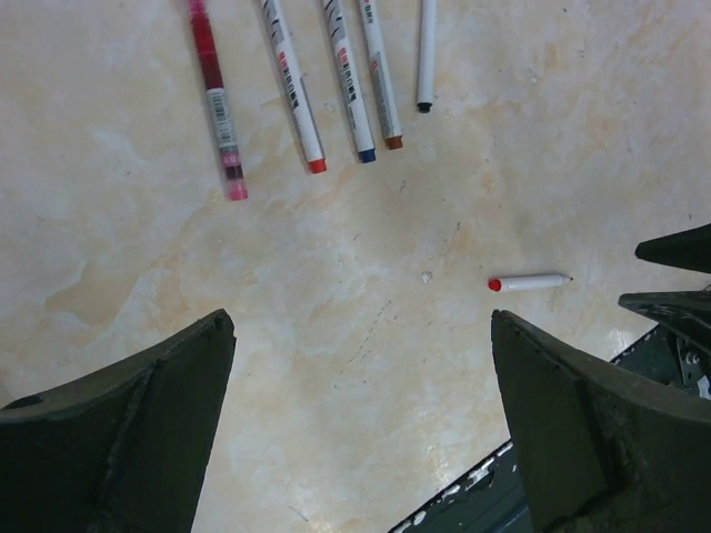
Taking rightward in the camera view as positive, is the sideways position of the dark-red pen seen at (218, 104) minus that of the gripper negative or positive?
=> Negative.
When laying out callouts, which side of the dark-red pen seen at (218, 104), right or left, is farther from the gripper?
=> Left.
